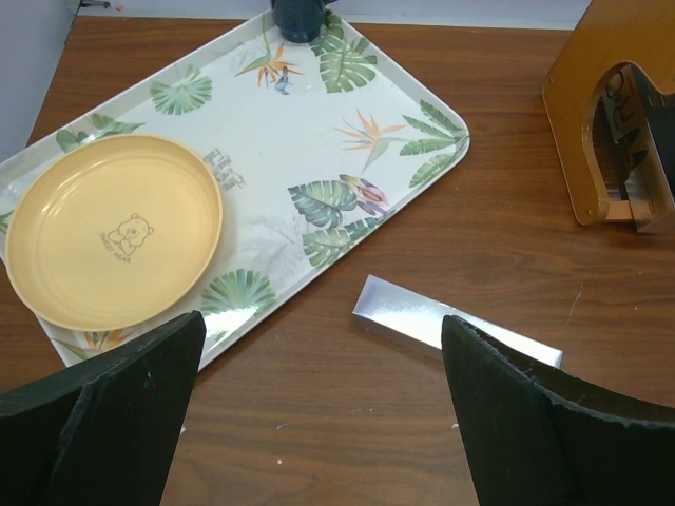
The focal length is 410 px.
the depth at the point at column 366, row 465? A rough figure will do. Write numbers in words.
Thirty-four centimetres
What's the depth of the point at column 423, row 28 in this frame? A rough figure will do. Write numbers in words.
Fifty-two centimetres
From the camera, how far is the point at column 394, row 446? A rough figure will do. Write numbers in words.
Thirty-four centimetres
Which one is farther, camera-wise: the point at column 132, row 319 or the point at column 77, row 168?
The point at column 77, row 168
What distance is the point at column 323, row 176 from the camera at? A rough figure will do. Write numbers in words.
Forty-three centimetres
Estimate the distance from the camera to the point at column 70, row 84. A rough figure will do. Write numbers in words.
Forty-eight centimetres
